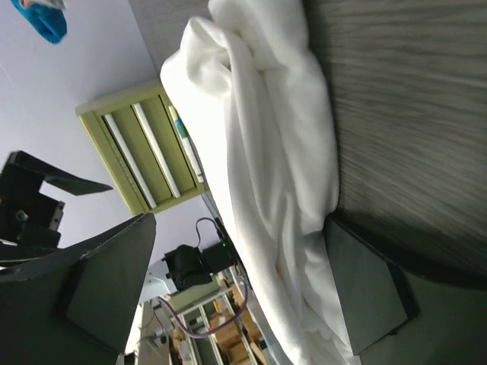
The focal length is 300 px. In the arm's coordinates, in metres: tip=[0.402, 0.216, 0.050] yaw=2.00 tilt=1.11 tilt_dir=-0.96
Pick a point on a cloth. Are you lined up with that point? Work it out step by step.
Cloth: pixel (242, 80)
Spot straight below the gripper: (307, 187)
Offset right in the image: about -0.019 m
Offset up in the image: about 0.067 m
Image right, in the arm's axes = (cos(yaw), sin(yaw)) = (cos(2.00), sin(2.00)) = (-0.416, 0.909)
Image up, in the arm's axes = (-sin(yaw), cos(yaw)) = (-0.909, -0.416)
Move = offset right * image right + offset up * image up = -0.019 * (-0.416, 0.909) + 0.067 * (-0.909, -0.416) = (-0.053, -0.045) m
Target = tip + move = (0.402, 0.216) + (-0.053, -0.045) = (0.349, 0.171) m
Length of the move = sqrt((-0.053)^2 + (-0.045)^2) = 0.070 m
Lined up (within 0.02 m)? 0.070 >= 0.02, so no
